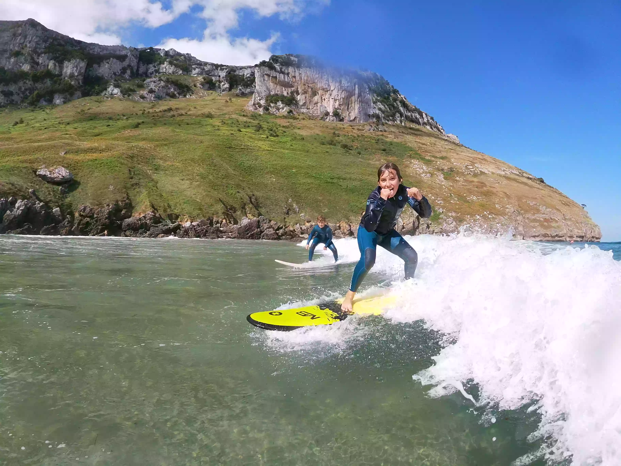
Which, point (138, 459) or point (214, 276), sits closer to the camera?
point (138, 459)

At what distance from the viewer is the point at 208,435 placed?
275 cm

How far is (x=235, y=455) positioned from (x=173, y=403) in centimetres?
93

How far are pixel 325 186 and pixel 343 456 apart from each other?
56.6 meters

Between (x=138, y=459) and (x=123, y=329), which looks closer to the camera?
(x=138, y=459)

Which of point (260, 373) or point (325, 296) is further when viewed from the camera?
point (325, 296)

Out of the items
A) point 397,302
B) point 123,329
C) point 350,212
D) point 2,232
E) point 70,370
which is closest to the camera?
point 70,370

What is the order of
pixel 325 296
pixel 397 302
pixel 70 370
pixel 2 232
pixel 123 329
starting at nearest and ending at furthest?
pixel 70 370
pixel 123 329
pixel 397 302
pixel 325 296
pixel 2 232

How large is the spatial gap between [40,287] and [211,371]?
5969mm

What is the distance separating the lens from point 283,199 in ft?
172

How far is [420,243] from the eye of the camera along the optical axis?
17.6 metres

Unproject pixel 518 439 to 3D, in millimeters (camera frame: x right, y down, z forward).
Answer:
(1583, 1574, 2744)

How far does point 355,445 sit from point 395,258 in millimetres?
11832

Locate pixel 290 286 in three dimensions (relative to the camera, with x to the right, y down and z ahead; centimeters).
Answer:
(-51, 137, 925)

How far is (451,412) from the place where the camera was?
10.2 ft

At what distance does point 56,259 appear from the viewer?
12.9 m

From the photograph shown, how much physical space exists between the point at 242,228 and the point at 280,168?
21182 millimetres

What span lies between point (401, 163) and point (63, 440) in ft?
254

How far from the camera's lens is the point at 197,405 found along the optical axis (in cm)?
315

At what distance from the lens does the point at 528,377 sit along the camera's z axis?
11.2ft

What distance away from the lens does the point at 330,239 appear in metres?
15.0

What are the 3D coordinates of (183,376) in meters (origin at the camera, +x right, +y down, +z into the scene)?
(-1.32, 1.48, 3.72)

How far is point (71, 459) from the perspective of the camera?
2.44 m
